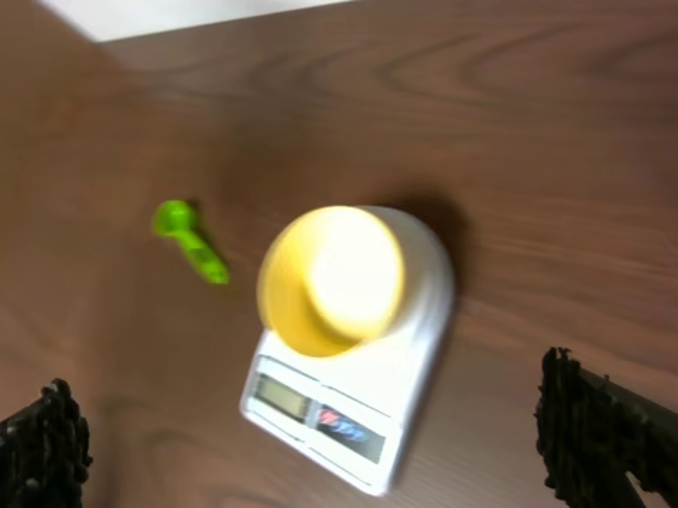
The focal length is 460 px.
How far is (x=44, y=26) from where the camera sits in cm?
80.5

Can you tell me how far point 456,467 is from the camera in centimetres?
34.5

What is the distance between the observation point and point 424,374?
36.6 cm

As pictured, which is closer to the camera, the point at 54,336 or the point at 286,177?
the point at 286,177

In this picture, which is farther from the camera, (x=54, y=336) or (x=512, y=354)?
(x=54, y=336)

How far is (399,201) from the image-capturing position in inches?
17.23

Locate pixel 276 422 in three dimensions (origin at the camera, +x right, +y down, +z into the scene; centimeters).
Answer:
(-5.7, 15.1, 40.8)

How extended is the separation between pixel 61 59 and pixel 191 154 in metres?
0.47

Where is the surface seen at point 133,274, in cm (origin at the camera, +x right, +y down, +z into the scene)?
(-28.0, 2.8, 59.9)

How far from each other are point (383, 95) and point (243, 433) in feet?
1.22

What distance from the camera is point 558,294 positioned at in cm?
35.0

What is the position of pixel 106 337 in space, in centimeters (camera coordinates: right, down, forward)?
(-31.2, 11.3, 58.7)

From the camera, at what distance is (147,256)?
1.954ft

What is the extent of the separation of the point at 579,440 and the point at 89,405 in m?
0.62

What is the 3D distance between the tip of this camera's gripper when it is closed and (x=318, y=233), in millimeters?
293

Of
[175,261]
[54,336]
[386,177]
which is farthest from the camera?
[54,336]

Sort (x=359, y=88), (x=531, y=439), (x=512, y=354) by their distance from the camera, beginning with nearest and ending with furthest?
(x=531, y=439)
(x=512, y=354)
(x=359, y=88)

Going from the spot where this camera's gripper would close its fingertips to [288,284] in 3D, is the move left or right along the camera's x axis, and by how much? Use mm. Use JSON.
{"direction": "left", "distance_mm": 34}

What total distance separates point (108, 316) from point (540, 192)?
541mm

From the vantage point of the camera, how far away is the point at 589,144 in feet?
1.22

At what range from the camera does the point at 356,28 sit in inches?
21.13

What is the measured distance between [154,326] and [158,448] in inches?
5.56

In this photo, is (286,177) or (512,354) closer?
(512,354)

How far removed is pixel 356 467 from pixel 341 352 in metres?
0.10

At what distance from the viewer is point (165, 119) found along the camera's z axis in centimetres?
67.7

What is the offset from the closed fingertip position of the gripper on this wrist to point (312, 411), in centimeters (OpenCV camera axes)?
(-1.4, 10.0, 29.7)

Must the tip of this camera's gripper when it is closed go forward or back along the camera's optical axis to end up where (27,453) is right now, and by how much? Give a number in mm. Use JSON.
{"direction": "back", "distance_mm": 23}
